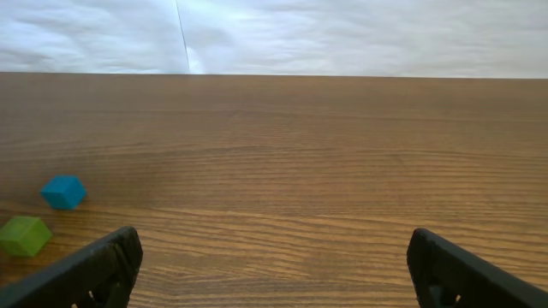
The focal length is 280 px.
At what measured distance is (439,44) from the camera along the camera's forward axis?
53.5 centimetres

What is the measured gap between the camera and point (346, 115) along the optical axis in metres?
0.46

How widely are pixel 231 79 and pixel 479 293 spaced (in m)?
0.57

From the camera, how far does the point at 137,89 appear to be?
0.56 meters

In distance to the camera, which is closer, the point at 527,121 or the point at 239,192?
the point at 239,192

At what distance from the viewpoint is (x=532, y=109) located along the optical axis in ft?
1.54

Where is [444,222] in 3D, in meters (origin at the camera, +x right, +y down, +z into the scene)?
(0.180, 0.068, 0.291)

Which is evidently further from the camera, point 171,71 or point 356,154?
point 171,71

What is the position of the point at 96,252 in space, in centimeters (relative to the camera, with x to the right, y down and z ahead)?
(-5.0, 2.7, 8.0)

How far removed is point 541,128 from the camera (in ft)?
1.39

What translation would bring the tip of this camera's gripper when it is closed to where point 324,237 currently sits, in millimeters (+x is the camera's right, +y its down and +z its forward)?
(52, 50, 179)

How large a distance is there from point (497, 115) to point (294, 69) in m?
0.37

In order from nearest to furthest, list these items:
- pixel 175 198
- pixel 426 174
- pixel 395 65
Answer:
1. pixel 175 198
2. pixel 426 174
3. pixel 395 65

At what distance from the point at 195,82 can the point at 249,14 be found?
0.17 metres

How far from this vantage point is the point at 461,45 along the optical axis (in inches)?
21.05

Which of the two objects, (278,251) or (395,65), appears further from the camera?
(395,65)

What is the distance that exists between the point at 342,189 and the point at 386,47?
362mm

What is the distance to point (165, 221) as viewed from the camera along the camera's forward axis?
0.30 metres

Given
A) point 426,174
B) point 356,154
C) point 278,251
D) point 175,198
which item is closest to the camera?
point 278,251

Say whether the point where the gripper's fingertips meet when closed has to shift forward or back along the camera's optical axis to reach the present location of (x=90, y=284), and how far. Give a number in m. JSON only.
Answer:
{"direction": "back", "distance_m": 0.026}

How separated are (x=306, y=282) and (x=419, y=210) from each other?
152mm

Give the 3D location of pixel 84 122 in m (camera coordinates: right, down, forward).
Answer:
(-0.311, -0.057, 0.459)

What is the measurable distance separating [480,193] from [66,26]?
77.8 cm

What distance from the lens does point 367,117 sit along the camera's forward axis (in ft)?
1.50

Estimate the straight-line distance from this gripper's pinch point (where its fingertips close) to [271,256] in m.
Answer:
0.17

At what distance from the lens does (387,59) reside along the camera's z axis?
562 mm

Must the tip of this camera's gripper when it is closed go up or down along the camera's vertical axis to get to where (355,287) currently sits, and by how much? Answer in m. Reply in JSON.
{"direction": "down", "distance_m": 0.081}
